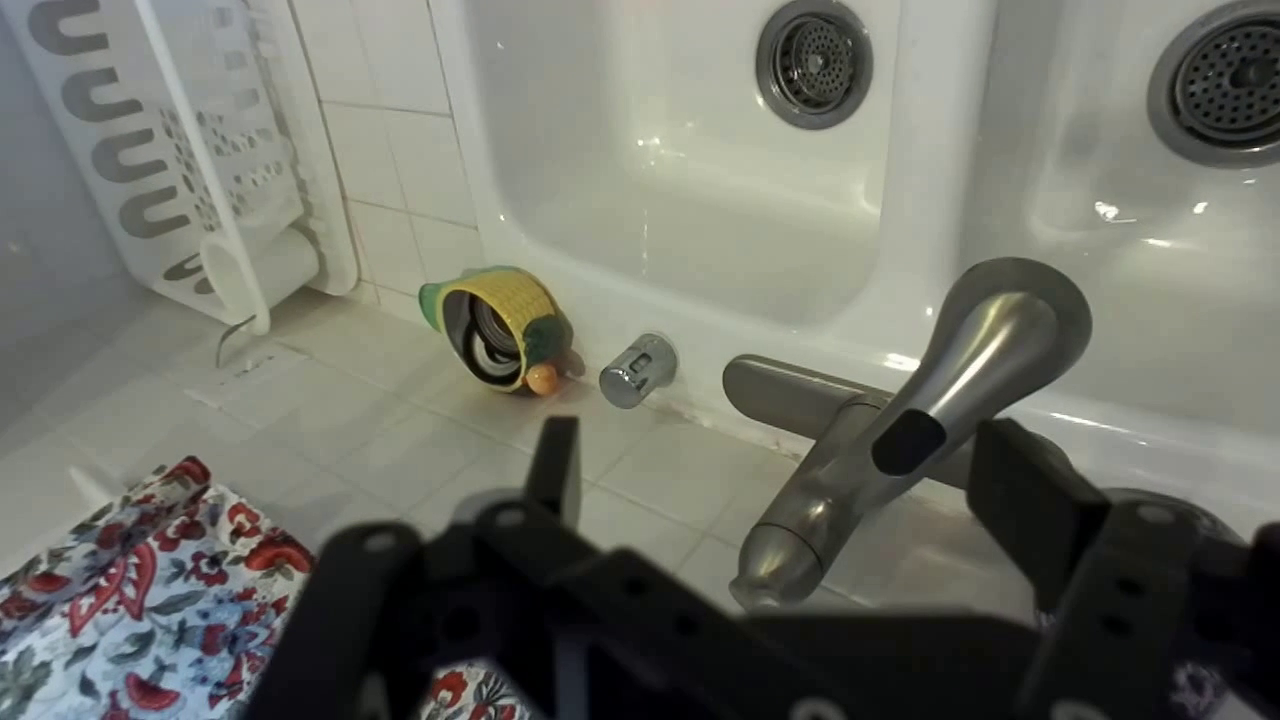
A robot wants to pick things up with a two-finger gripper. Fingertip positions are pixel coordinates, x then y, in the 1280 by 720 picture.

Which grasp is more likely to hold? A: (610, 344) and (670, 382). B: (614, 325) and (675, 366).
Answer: A

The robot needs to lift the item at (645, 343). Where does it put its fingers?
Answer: [[615, 344], [661, 399]]

